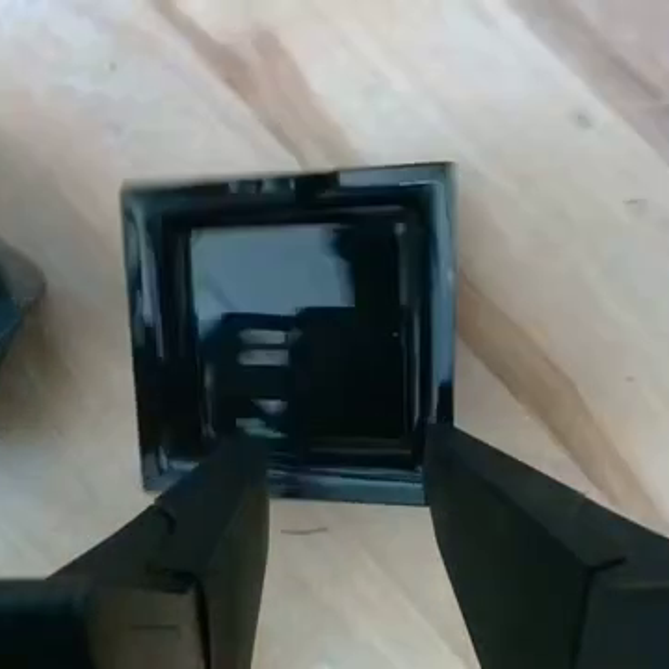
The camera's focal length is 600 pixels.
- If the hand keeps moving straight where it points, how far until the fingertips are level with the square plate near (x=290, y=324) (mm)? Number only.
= 13
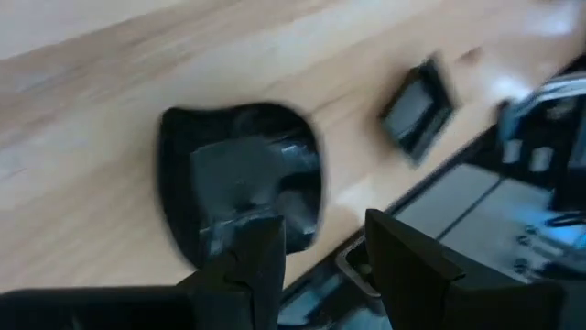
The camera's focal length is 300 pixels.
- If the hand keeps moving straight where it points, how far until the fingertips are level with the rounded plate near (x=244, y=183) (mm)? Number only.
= 27
